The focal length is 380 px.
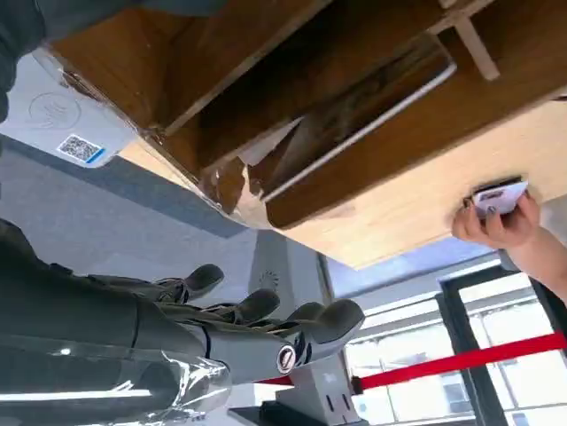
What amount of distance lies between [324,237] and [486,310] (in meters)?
3.513

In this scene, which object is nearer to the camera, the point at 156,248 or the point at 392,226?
the point at 392,226

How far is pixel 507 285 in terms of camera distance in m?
3.409

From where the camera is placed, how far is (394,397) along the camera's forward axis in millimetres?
3581

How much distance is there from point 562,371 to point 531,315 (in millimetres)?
457

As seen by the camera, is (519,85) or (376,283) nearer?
(519,85)

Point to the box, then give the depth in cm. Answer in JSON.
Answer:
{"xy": [503, 45], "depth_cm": 12.7}

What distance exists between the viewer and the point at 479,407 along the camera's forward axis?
2985mm

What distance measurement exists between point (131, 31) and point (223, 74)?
0.052 m

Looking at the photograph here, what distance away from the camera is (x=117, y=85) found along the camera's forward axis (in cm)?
14.1

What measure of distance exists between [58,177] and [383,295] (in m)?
2.978

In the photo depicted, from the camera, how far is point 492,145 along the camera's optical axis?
39.1 cm

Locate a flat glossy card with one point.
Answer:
(356, 116)

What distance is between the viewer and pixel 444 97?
135 mm

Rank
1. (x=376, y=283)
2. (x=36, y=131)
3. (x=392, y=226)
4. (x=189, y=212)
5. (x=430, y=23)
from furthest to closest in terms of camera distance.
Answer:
(x=376, y=283)
(x=189, y=212)
(x=392, y=226)
(x=36, y=131)
(x=430, y=23)

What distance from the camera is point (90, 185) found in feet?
5.165

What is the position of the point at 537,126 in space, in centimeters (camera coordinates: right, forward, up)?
(23.7, 37.2, 8.1)

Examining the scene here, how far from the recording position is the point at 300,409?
1.156m

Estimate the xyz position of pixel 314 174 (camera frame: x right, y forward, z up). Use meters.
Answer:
(0.013, 0.164, 0.016)
